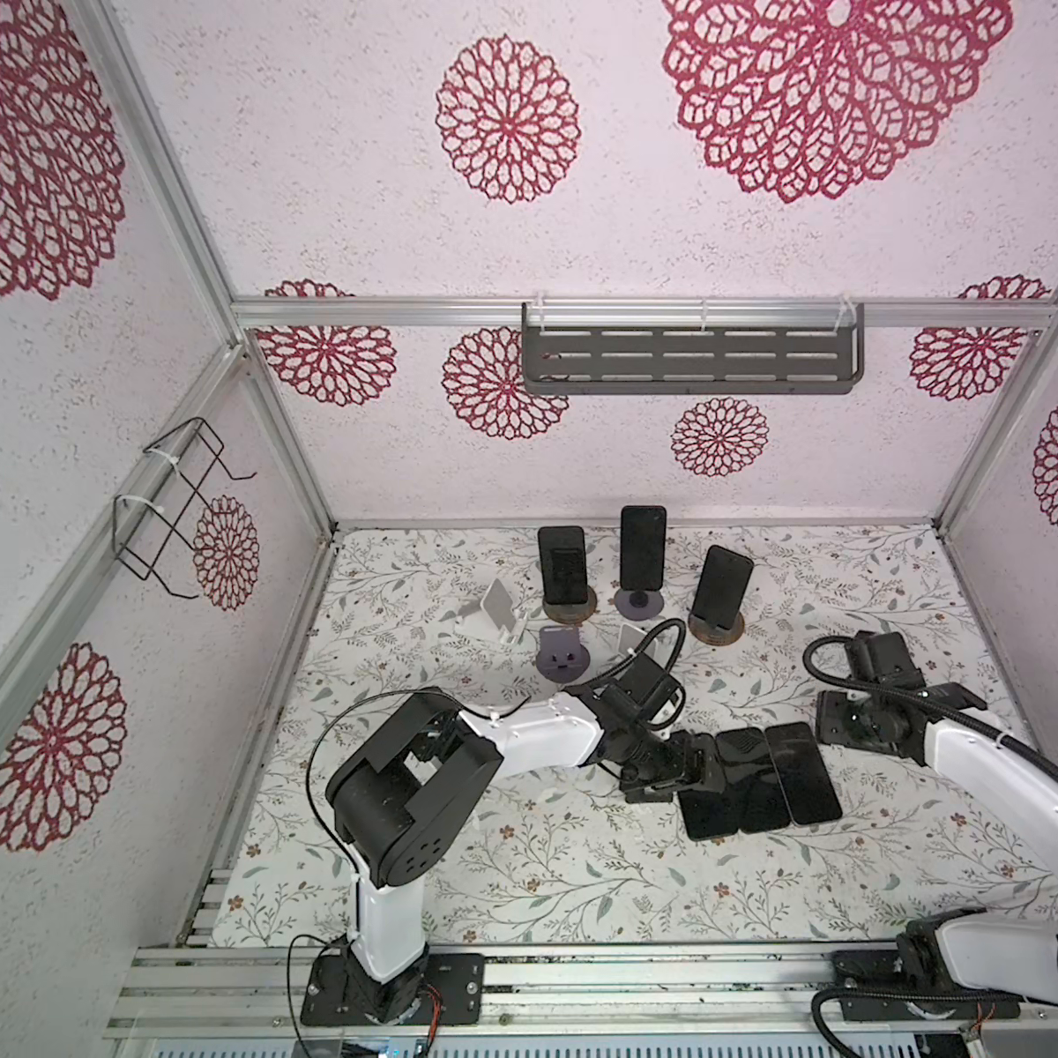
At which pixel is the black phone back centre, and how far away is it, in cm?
(644, 528), 101.5 cm
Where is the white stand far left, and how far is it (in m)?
(497, 604), 1.034 m
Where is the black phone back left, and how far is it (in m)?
(562, 551), 1.129 m
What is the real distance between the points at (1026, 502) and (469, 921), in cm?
104.9
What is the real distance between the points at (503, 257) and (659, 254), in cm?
21.4
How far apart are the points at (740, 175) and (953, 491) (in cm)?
70.2
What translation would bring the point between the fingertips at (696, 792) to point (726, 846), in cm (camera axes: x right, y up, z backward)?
3.8, -6.9, 1.2
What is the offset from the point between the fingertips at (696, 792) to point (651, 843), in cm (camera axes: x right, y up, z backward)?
-6.0, -6.3, 1.5
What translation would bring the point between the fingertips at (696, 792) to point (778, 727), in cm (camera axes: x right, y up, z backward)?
13.4, 6.6, -9.4
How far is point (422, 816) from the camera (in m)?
0.484
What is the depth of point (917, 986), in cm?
69.5
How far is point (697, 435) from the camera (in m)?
1.147
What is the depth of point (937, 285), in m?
0.941
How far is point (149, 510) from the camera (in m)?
0.755
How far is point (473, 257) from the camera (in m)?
0.901
